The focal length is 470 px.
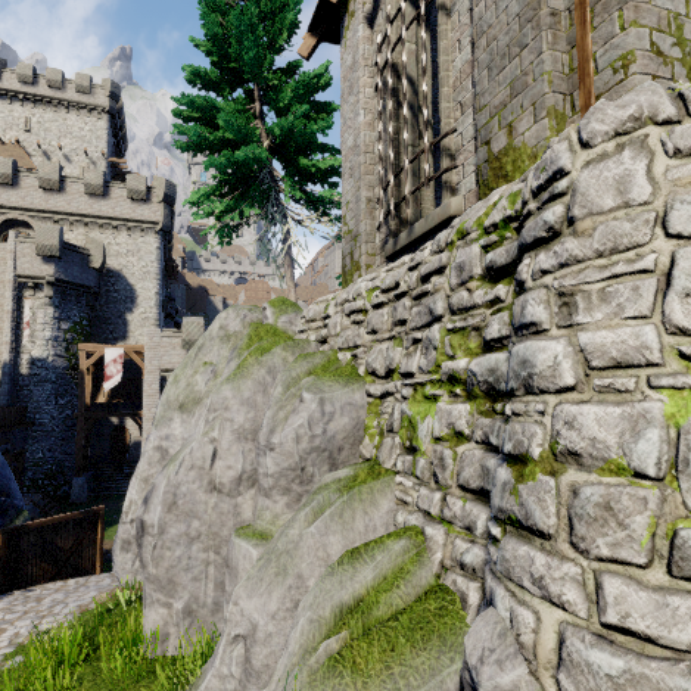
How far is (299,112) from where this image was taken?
12.2 m

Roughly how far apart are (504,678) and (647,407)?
4.81 ft

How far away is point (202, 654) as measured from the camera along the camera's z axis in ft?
16.5

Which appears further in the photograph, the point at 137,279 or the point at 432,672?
the point at 137,279

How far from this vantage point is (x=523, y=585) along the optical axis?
7.98 ft

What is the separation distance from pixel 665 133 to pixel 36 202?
132ft

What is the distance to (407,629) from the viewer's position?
3248 millimetres

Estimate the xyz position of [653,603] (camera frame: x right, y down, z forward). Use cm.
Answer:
(125, 106, 197)

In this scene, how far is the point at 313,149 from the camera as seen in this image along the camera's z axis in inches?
574

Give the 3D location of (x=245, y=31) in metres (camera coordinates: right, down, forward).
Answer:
(-2.71, -8.30, 12.71)

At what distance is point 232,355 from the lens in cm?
983

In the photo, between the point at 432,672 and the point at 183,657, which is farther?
the point at 183,657

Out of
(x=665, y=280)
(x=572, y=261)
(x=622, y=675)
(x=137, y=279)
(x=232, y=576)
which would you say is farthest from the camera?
(x=137, y=279)

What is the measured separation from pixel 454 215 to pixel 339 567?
3.93m

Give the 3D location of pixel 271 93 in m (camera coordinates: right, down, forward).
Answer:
(-2.12, -7.04, 13.41)

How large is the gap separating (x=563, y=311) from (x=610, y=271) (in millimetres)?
315

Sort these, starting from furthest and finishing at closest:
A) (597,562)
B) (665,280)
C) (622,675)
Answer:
(665,280) → (597,562) → (622,675)

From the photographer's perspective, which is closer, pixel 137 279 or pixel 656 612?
pixel 656 612

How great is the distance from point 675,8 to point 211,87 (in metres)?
13.4

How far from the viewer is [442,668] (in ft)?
9.86

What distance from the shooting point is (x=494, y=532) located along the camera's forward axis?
9.33 feet

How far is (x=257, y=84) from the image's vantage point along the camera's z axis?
14187mm

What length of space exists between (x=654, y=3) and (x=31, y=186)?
131 ft
